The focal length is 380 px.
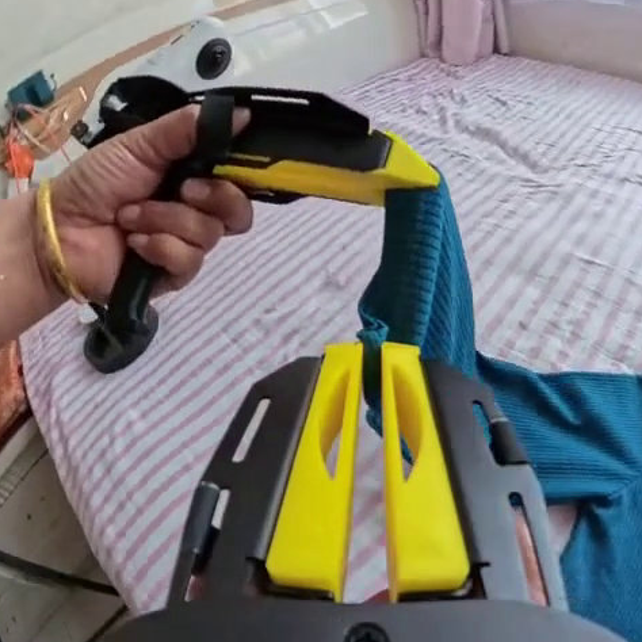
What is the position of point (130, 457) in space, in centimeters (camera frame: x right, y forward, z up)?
(-30.7, 53.9, -20.7)

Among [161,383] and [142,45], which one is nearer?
[161,383]

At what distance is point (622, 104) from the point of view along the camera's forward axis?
86.6cm

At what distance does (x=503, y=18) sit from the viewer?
1.277m

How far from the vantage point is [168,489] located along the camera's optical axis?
19.07 inches

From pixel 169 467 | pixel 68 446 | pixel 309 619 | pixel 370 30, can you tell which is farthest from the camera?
pixel 370 30

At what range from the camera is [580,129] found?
810mm

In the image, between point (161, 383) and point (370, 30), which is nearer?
point (161, 383)

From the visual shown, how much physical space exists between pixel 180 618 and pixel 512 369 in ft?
1.587

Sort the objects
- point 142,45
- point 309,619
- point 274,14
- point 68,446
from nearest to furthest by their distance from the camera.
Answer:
point 309,619, point 68,446, point 142,45, point 274,14

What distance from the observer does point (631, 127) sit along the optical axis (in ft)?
2.501

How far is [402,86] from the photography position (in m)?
1.301

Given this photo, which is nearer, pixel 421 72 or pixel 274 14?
pixel 274 14

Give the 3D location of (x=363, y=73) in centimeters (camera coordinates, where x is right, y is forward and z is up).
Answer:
(14.9, 139.4, 103.5)

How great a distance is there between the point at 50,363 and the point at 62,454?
0.261 m

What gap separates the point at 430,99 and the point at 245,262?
899 mm

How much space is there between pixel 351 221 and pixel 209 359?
39.9 centimetres

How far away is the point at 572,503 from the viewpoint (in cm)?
31.4

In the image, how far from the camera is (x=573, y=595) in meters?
0.241

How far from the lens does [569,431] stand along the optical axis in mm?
370

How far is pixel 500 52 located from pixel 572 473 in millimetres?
1873

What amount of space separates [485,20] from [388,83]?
23.41 inches

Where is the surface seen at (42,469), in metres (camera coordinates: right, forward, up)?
(-0.780, 0.840, -0.382)
